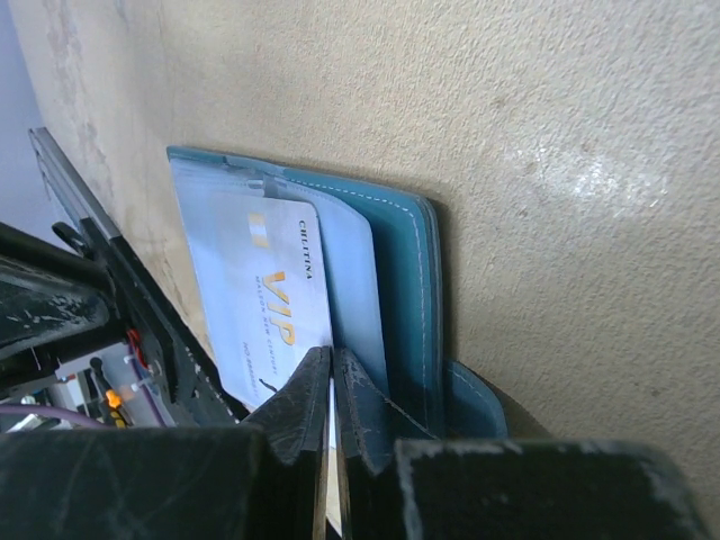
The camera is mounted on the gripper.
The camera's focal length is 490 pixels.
- point (450, 235) range from camera: 10.8 centimeters
- point (141, 66) camera depth: 22.4 centimeters
- point (334, 369) depth estimate: 12.6 centimeters
- point (484, 302) depth: 10.6 centimeters
- point (484, 302) to point (687, 257) dist: 4.1 centimeters
